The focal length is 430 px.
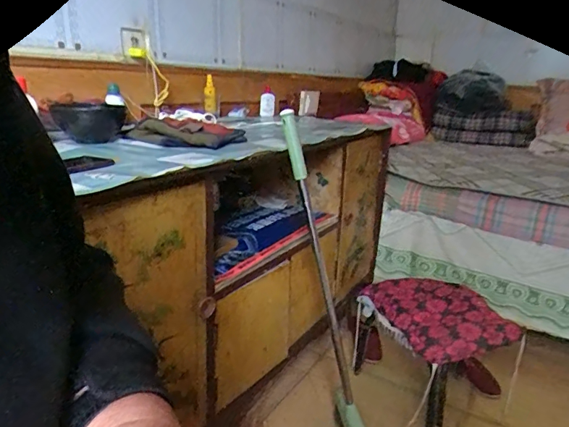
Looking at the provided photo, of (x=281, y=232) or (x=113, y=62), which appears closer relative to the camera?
(x=113, y=62)

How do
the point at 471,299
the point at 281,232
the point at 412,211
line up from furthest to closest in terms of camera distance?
1. the point at 412,211
2. the point at 281,232
3. the point at 471,299

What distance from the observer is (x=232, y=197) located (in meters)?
1.48

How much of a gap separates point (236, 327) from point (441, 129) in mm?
2058

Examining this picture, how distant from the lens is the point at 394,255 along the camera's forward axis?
1.68 m

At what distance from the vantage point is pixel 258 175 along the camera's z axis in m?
1.51

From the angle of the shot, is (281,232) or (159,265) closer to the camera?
(159,265)

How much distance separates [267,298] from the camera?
1.15m

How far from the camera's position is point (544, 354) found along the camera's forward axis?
4.939ft

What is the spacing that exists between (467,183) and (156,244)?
1.15 metres

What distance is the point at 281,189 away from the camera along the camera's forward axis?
146.5cm

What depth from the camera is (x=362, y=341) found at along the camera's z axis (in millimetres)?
1527

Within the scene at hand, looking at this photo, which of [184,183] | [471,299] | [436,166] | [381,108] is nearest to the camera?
[184,183]

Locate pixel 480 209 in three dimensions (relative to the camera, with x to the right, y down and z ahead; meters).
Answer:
(0.665, -0.014, 1.476)

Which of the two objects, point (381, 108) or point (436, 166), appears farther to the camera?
point (381, 108)

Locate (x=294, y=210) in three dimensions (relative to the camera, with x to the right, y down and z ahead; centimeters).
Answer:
(3.5, -1.1, 143.5)

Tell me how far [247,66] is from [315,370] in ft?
3.79

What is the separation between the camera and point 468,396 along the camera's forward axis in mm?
1370

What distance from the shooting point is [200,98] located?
4.756ft

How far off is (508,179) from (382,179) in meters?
0.45

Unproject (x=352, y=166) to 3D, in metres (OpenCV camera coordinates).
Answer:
(0.229, -0.158, 1.468)

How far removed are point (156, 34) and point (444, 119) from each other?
182.7 centimetres

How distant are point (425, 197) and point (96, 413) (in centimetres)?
150.9
